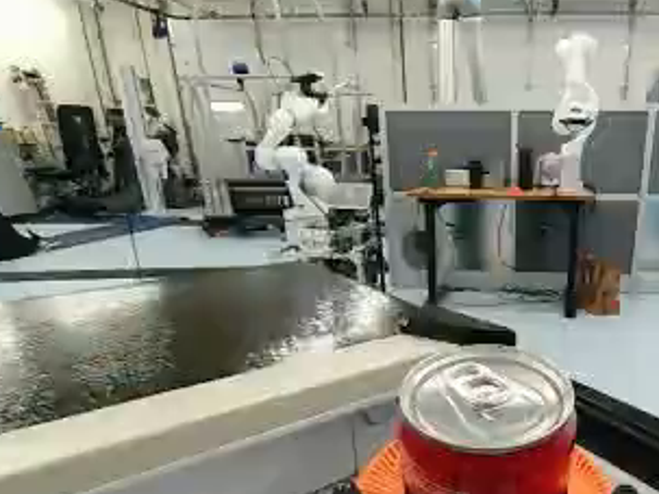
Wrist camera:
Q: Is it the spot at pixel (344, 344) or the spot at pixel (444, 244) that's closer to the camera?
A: The spot at pixel (344, 344)
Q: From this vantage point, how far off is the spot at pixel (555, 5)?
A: 7.74 metres
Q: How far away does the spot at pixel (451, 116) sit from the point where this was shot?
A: 3.53 metres
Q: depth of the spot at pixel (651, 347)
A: 2.33 metres
